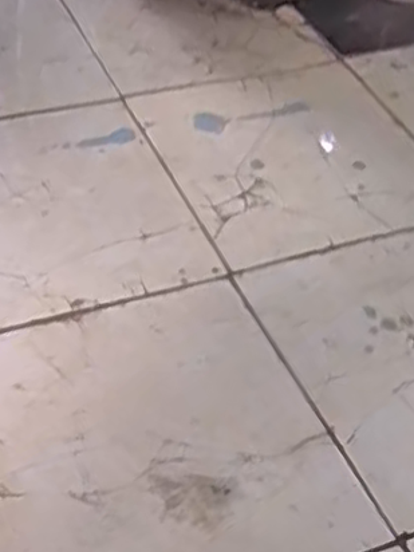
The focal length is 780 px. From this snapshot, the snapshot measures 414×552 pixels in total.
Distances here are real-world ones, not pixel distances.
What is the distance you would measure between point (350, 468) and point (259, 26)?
889 millimetres

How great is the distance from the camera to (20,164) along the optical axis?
44.22 inches

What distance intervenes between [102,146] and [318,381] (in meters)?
0.497

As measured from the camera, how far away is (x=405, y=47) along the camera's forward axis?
1.458 m

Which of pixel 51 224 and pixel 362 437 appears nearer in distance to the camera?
pixel 362 437

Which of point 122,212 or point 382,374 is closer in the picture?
point 382,374

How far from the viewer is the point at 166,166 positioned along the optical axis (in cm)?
114.8

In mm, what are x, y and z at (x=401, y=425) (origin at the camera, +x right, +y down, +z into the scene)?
(221, 172, 892)

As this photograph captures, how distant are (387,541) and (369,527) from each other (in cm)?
2.3

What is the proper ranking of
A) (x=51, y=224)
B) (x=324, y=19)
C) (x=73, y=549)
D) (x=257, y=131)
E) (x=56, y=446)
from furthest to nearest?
(x=324, y=19) > (x=257, y=131) > (x=51, y=224) > (x=56, y=446) > (x=73, y=549)

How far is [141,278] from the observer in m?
1.001

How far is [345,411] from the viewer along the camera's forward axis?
893 mm

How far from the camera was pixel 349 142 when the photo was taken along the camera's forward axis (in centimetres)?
123.8

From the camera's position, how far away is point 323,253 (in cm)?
107.4

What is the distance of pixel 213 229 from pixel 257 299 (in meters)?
0.131

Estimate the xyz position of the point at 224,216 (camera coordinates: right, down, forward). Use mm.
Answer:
(23, -79, 1104)

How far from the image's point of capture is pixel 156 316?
0.964 meters

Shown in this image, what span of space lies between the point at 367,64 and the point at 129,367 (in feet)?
2.519

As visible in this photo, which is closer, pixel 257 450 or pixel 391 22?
pixel 257 450

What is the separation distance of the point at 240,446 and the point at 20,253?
1.256 feet

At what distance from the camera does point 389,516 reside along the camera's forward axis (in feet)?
2.641

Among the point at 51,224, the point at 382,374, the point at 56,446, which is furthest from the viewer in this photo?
the point at 51,224

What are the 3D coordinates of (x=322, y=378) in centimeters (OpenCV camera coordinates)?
(13.5, 12.2, 92.0)
